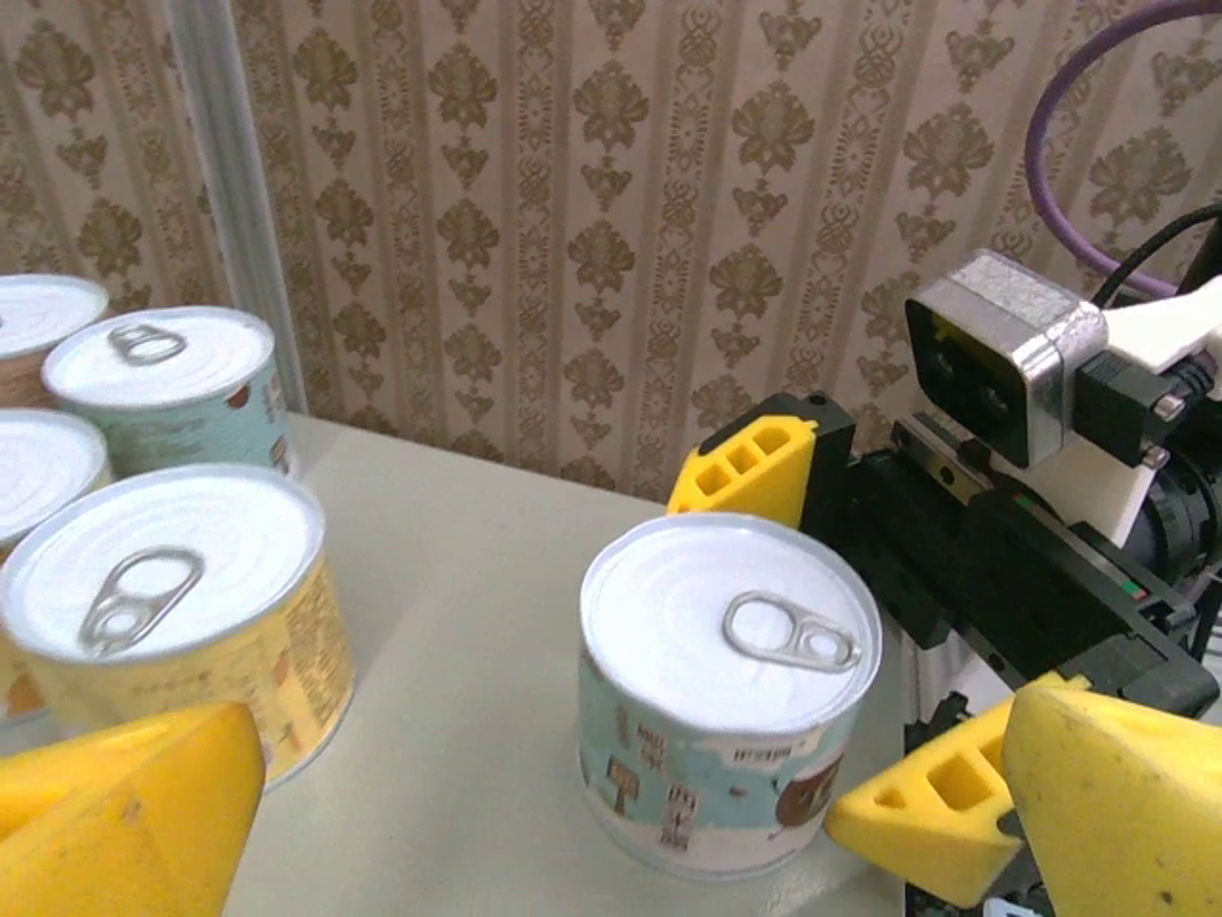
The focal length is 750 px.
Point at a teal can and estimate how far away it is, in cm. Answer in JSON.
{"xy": [726, 707], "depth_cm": 16.3}
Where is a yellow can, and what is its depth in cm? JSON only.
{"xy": [172, 612], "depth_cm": 17.7}
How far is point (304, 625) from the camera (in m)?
0.194
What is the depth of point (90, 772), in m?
0.073
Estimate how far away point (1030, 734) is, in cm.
8.8
